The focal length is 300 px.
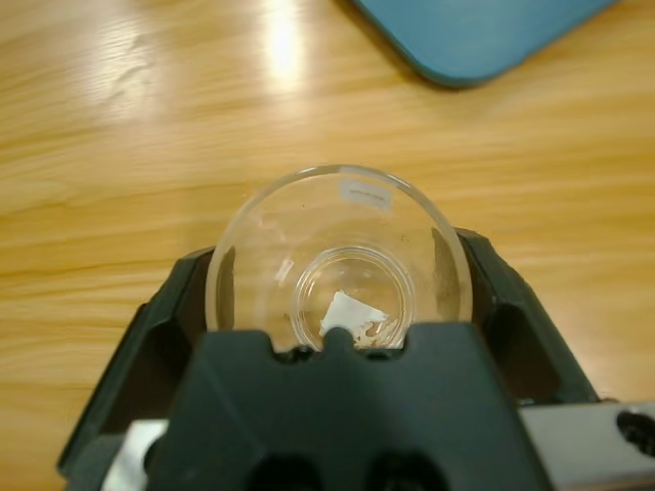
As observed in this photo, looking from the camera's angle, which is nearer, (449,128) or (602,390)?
(602,390)

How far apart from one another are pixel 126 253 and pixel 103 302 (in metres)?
0.032

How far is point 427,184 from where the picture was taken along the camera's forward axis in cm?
16.9

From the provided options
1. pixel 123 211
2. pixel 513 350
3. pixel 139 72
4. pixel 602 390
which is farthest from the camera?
pixel 139 72

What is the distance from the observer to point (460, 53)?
0.573ft

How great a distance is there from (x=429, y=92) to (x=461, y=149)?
41 mm

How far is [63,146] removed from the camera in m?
0.212

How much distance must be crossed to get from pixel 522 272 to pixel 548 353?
0.102 meters

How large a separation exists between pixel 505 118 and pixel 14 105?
1.168 feet

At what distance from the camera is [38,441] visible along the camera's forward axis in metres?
0.174

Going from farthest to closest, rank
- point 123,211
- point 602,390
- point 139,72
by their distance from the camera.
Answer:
point 139,72 > point 123,211 > point 602,390

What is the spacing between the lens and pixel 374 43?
7.47 inches

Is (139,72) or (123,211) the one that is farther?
(139,72)

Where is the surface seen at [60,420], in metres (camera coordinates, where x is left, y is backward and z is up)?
(0.160, -0.174, -0.091)

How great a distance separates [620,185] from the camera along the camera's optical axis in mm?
154

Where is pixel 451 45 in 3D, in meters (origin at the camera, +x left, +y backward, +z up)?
(-0.069, -0.177, 0.128)

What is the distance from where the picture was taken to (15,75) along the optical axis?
9.29 inches

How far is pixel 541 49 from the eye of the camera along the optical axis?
0.568ft

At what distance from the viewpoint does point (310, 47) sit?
0.196 m

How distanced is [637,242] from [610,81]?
0.093 metres

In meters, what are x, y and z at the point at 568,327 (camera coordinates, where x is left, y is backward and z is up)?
(-0.113, -0.146, -0.030)

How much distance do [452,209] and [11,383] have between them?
0.287m

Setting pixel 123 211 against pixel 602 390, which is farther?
pixel 123 211
